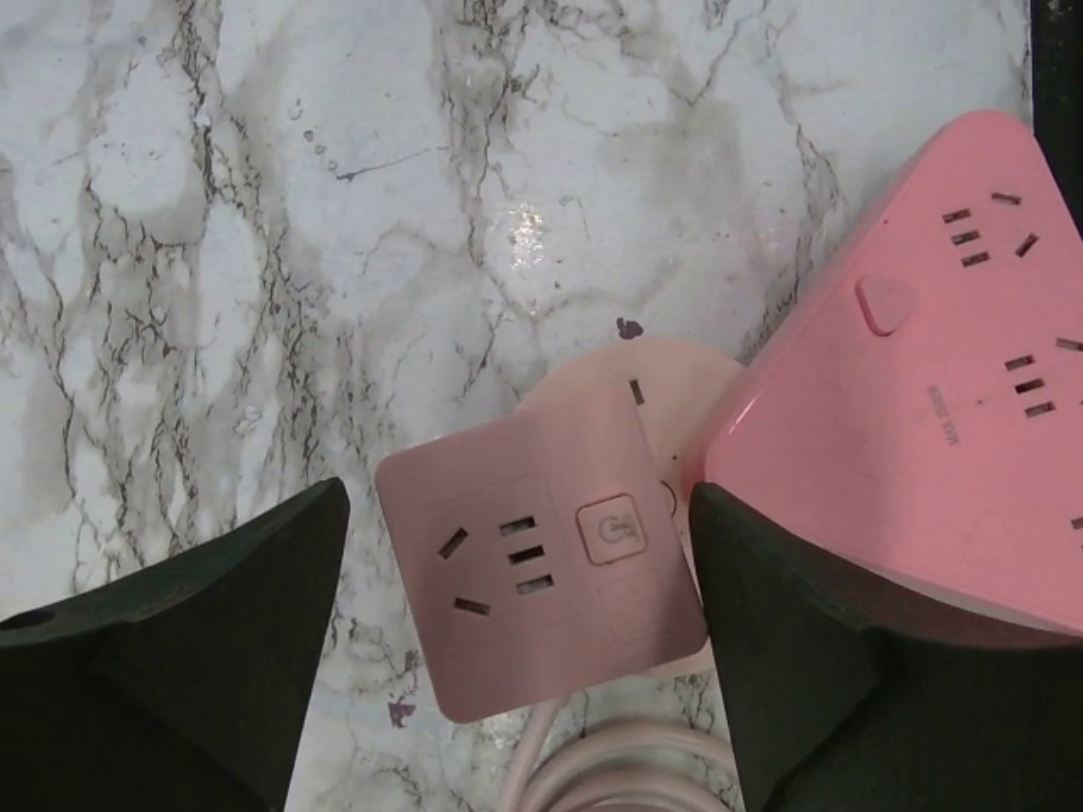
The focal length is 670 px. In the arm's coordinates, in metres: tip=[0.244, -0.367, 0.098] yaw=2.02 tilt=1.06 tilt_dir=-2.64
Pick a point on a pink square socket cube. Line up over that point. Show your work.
Pink square socket cube: pixel (538, 567)
Where the gripper would land: (517, 498)
Error right in the image ≈ 0.006 m
Error up in the image ≈ -0.015 m
Image right, in the arm's axes = (cos(yaw), sin(yaw)) = (cos(2.02), sin(2.02)) = (-0.434, 0.901)
Image up, in the arm's axes = (-sin(yaw), cos(yaw)) = (-0.901, -0.434)
Move = error right * image right + error up * image up = 0.006 * (-0.434, 0.901) + (-0.015) * (-0.901, -0.434) = (0.011, 0.012) m
New position = tip + move = (0.244, -0.367) + (0.011, 0.012) = (0.255, -0.355) m
Length of the move = sqrt(0.011^2 + 0.012^2) = 0.016 m
Lined up before moving (within 0.02 m)? 0.016 < 0.02, so yes
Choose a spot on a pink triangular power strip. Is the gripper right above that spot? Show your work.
Pink triangular power strip: pixel (931, 389)
Where the gripper would land: (517, 498)
Error right in the image ≈ 0.103 m
Error up in the image ≈ 0.028 m
Image right, in the arm's axes = (cos(yaw), sin(yaw)) = (cos(2.02), sin(2.02)) = (-0.434, 0.901)
Image up, in the arm's axes = (-sin(yaw), cos(yaw)) = (-0.901, -0.434)
Move = error right * image right + error up * image up = 0.103 * (-0.434, 0.901) + 0.028 * (-0.901, -0.434) = (-0.070, 0.081) m
New position = tip + move = (0.244, -0.367) + (-0.070, 0.081) = (0.174, -0.286) m
Length of the move = sqrt((-0.070)^2 + 0.081^2) = 0.107 m
Lined up (within 0.02 m)? 0.107 >= 0.02, so no
